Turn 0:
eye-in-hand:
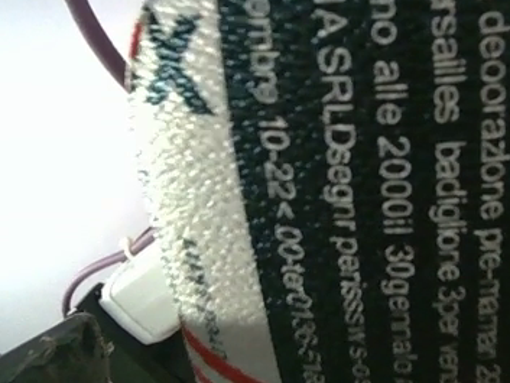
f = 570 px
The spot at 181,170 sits 6 cm from the camera.
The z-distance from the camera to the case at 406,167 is 6 cm.
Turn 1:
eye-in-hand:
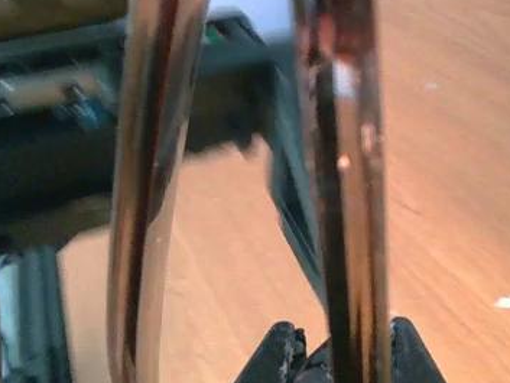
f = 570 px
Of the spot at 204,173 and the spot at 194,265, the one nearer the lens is the spot at 194,265.
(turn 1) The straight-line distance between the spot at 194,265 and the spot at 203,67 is 39 cm.
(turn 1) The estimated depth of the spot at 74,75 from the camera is 17 cm.
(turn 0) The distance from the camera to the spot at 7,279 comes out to 91 cm.
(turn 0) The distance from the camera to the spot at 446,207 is 6 cm.
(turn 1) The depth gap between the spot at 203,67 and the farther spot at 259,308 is 29 cm.
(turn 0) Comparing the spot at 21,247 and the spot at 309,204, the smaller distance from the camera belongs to the spot at 309,204.
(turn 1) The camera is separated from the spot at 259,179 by 55 cm.
